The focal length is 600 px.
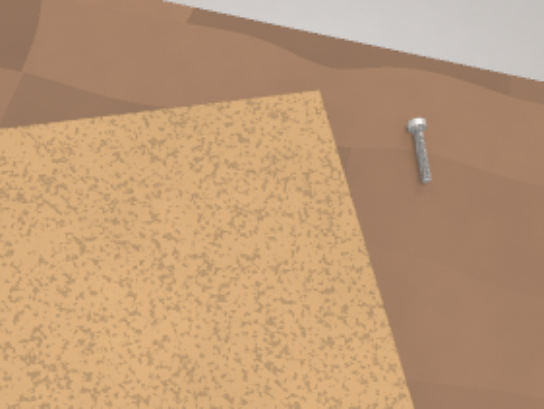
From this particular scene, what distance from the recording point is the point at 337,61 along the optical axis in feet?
1.213

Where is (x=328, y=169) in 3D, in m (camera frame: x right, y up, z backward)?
(0.025, 0.016, -0.303)

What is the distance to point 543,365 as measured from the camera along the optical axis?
0.317 m

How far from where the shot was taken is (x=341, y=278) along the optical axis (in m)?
0.281

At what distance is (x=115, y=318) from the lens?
9.86 inches

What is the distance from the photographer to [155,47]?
0.348 meters

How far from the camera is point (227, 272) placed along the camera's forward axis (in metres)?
0.270

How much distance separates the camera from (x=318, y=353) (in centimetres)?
26.4

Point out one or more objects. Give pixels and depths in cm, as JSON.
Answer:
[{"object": "bolt", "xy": [421, 146], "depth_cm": 34.8}, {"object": "box", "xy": [148, 338], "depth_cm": 25.0}]

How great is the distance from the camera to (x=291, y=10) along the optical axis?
160.2cm
